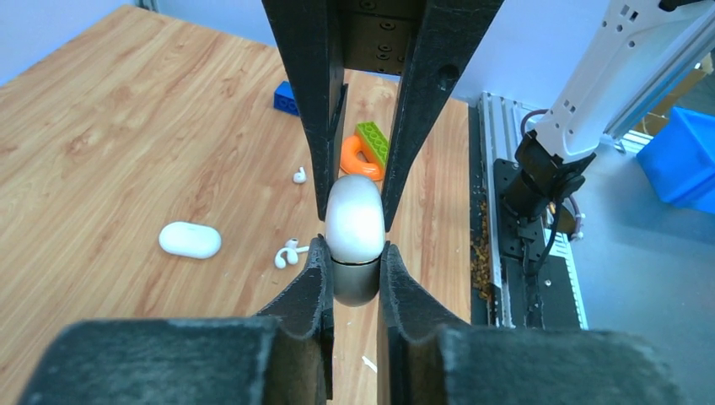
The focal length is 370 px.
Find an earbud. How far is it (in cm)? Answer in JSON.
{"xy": [298, 177], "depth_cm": 52.0}
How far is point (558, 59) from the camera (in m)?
0.71
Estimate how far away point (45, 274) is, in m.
0.38
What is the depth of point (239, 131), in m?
0.56
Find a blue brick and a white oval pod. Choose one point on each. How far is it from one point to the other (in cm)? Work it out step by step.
Blue brick: at (282, 94), depth ≈ 58.6 cm
White oval pod: at (353, 214), depth ≈ 12.9 cm
Offset in the image plane ≈ 22.2 cm
Depth offset = 58.6 - 12.9 = 45.7 cm
Total distance = √(offset in the image plane² + depth offset²) = √(22.2² + 45.7²) = 50.8 cm
